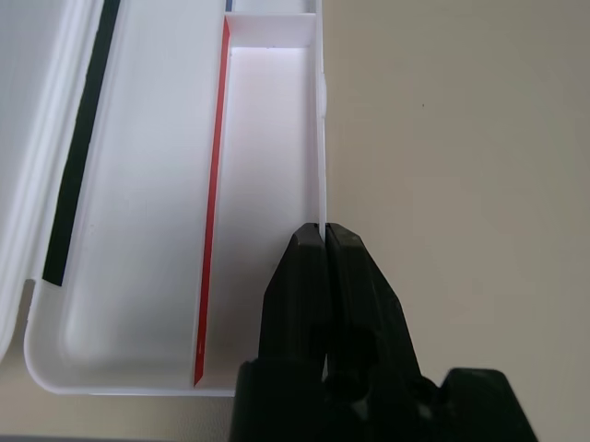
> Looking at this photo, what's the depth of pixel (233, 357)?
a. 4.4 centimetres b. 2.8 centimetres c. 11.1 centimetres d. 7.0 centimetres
c. 11.1 centimetres
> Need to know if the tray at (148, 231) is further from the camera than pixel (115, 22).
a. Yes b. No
b. No
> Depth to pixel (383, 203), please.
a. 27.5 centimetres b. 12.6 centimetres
b. 12.6 centimetres
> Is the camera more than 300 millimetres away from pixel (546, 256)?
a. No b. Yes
a. No
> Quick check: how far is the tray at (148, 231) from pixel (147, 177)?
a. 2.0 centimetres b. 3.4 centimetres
a. 2.0 centimetres
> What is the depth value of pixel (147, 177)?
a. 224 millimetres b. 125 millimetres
b. 125 millimetres
